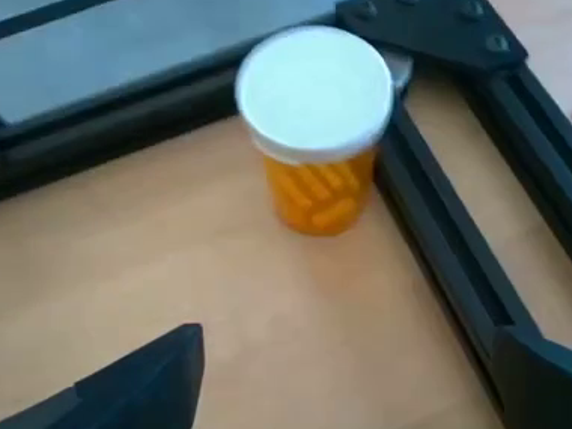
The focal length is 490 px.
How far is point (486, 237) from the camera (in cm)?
19.3
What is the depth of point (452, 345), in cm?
17.7
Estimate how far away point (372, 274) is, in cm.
18.9
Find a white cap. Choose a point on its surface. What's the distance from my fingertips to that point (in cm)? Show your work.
Where the fingertips would meet: at (354, 340), depth ≈ 10.9 cm
White cap: at (313, 86), depth ≈ 14.1 cm
Forward = object depth − fingertip depth = 14.1 − 10.9 = 3.2 cm
Right of the fingertips ≈ -0.9 cm
Down from the fingertips ≈ -6.8 cm
Straight-line distance = √(forward² + right² + down²) = √(3.2² + (-0.9)² + (-6.8)²) = 7.6 cm
